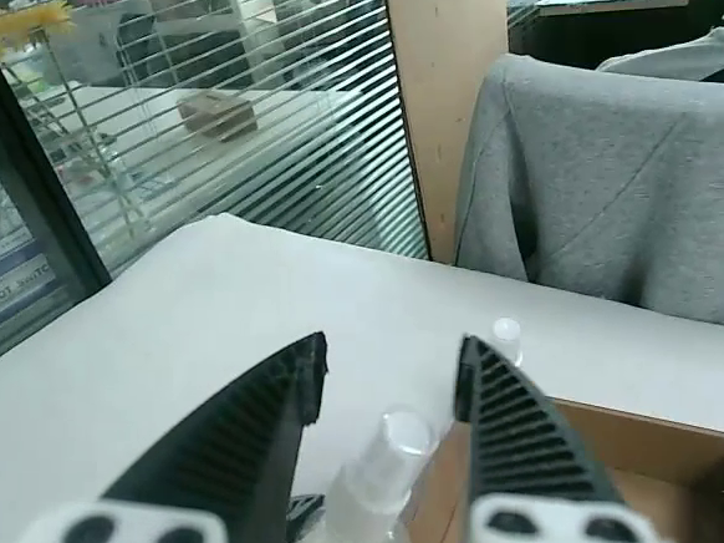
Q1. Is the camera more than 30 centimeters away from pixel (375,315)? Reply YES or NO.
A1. YES

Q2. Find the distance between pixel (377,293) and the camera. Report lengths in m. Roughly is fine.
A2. 0.59 meters

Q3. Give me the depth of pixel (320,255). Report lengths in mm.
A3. 674 millimeters

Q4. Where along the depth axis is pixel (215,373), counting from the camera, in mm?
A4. 527 millimeters

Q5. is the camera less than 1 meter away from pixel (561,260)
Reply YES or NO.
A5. YES

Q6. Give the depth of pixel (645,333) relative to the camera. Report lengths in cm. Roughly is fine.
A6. 48 centimeters

